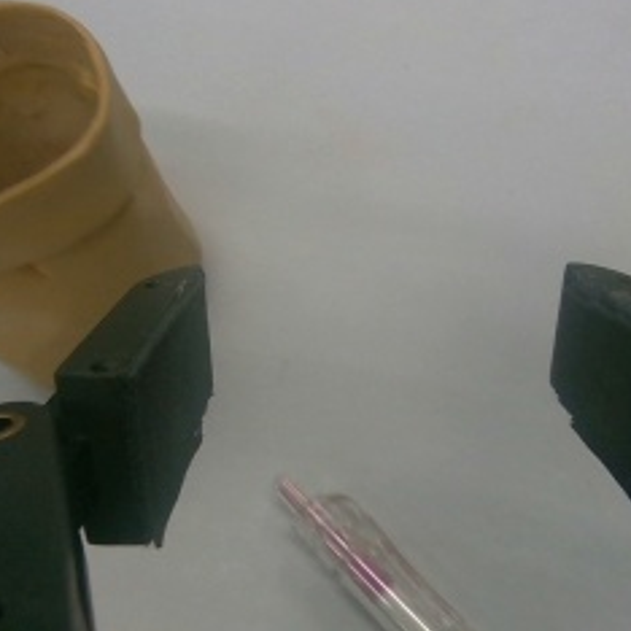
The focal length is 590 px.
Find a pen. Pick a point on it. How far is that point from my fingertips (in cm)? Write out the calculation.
Where the fingertips would meet: pixel (387, 354), depth ≈ 11.2 cm
Pen: pixel (341, 532), depth ≈ 15.0 cm
Ahead = object depth - fingertip depth = 15.0 - 11.2 = 3.8 cm
Right of the fingertips ≈ -0.9 cm
Down from the fingertips ≈ 4.8 cm
Distance = √(ahead² + right² + down²) = √(3.8² + (-0.9)² + 4.8²) = 6.2 cm
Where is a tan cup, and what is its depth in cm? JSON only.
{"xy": [14, 214], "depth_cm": 11.7}
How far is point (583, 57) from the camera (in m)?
0.245
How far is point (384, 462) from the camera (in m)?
0.159
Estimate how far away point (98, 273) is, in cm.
14.0
